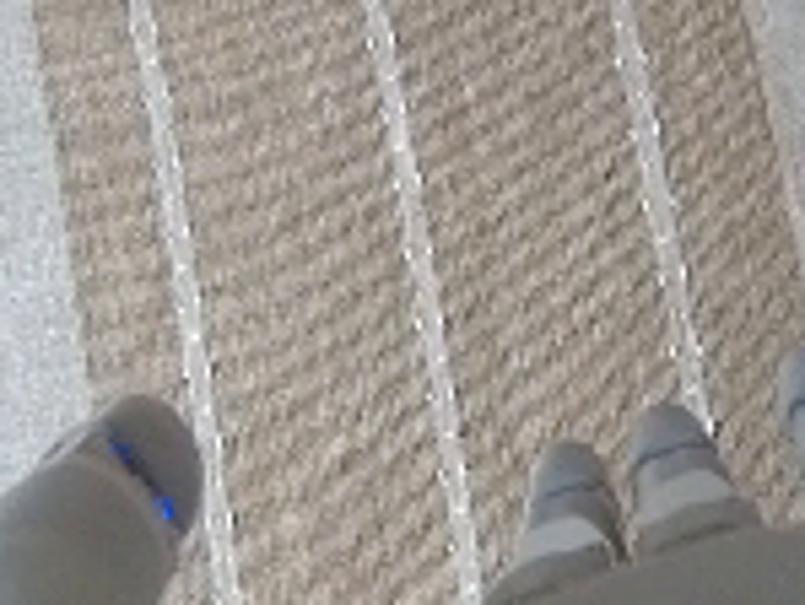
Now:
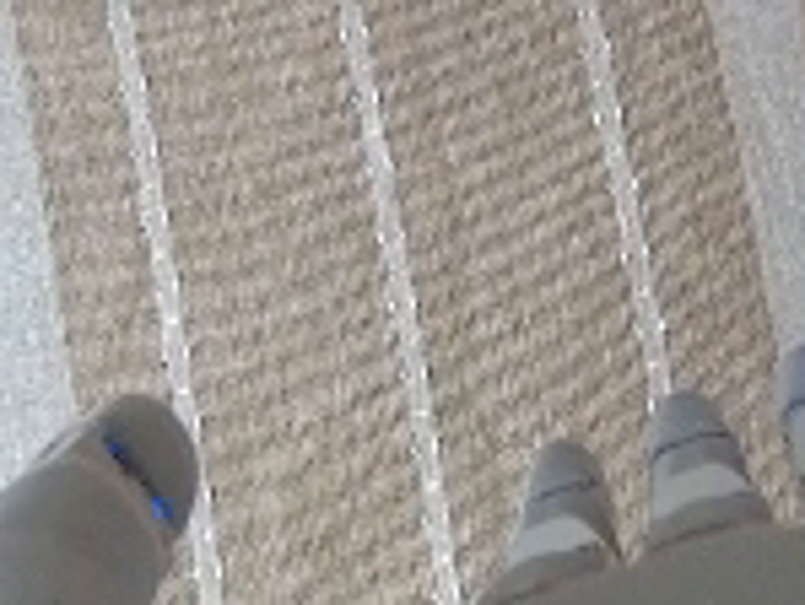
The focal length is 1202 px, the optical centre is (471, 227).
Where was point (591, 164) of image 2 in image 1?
[626, 179]
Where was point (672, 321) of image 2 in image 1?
[711, 344]
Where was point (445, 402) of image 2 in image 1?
[473, 420]
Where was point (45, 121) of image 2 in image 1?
[67, 131]
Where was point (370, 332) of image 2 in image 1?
[397, 350]
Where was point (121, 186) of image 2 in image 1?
[142, 198]
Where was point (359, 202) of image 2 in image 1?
[385, 216]
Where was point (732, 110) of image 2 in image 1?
[773, 125]
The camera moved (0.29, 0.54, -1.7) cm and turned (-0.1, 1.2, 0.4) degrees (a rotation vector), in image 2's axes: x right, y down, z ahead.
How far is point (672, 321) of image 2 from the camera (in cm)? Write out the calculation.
Same point in image 1: (711, 344)
Lens distortion: small, but non-square pixels can throw off triangulation
Estimated depth ≈ 53.3 cm
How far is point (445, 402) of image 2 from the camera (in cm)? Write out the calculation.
Same point in image 1: (473, 420)
Lens distortion: small, but non-square pixels can throw off triangulation
Estimated depth ≈ 54.1 cm
